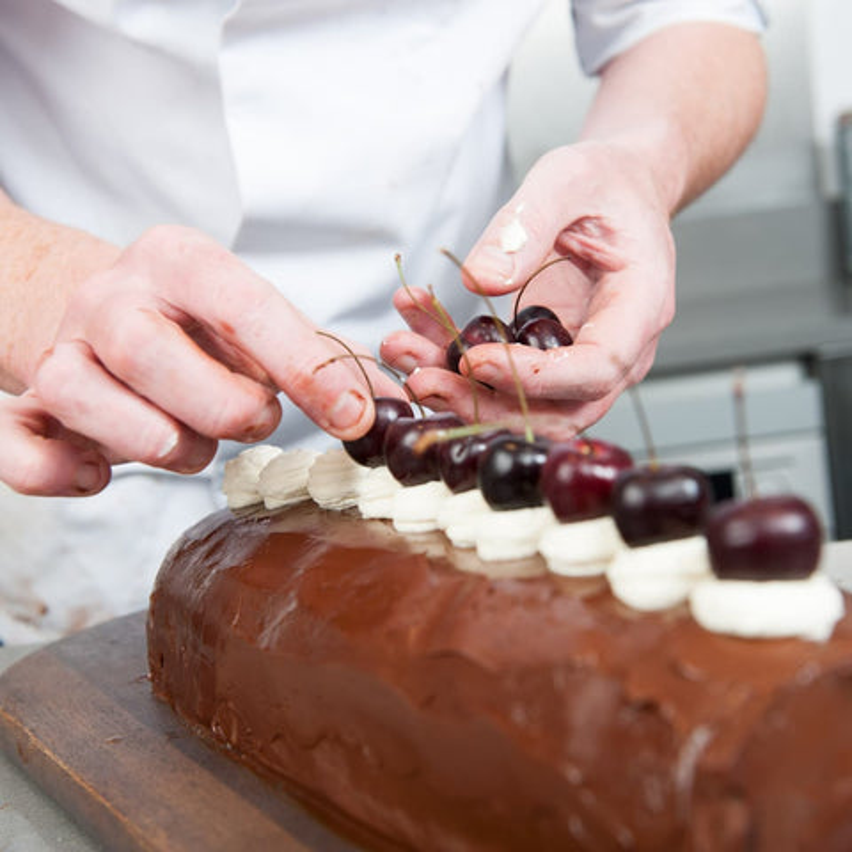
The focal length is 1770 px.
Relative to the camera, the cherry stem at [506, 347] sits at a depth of 47.8 cm.
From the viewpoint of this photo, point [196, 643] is 53.1 cm away.
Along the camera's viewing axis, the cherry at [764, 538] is 38.2 cm out.
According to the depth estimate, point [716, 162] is 71.3 cm from the camera.
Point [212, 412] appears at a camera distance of 48.0 cm.
